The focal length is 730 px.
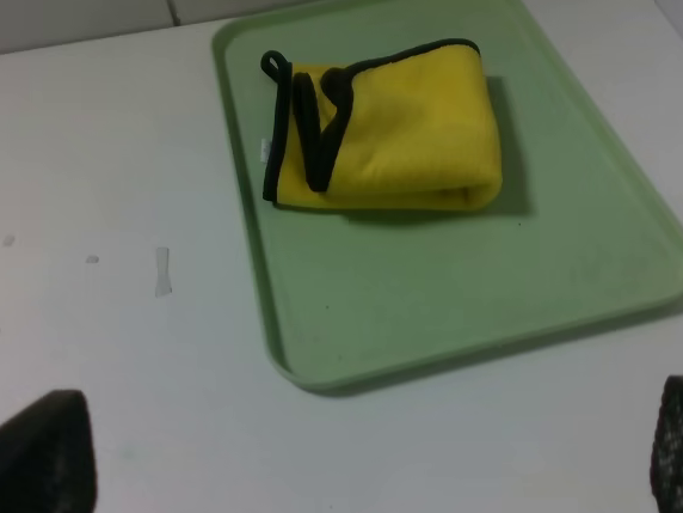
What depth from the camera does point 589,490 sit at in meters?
0.38

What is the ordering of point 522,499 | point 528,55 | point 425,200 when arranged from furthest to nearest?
point 528,55 → point 425,200 → point 522,499

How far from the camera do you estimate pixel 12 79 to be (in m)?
0.64

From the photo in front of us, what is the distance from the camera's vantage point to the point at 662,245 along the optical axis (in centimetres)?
47.1

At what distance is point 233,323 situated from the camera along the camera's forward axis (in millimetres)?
458

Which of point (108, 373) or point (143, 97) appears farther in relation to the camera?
point (143, 97)

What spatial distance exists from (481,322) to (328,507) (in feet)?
0.47

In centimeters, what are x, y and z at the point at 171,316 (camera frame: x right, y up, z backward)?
(-10.8, -3.8, -46.6)

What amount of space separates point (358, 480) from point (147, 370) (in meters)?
0.14

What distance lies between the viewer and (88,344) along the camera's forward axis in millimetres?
456

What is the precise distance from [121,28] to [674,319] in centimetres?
51.6

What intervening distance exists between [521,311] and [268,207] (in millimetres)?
191

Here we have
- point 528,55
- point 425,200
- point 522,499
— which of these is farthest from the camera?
point 528,55

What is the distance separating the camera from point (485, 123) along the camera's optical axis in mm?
493

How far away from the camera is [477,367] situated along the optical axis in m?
0.43

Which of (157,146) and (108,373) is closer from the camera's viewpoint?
(108,373)

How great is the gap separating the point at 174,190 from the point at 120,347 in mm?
134

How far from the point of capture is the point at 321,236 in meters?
0.50

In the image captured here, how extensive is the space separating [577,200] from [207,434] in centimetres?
28.9

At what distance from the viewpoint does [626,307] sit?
442 mm

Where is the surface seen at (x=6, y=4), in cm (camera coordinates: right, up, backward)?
(-28.3, 21.3, -62.2)

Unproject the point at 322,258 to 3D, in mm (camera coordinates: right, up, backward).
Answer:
(-12, -2, -485)
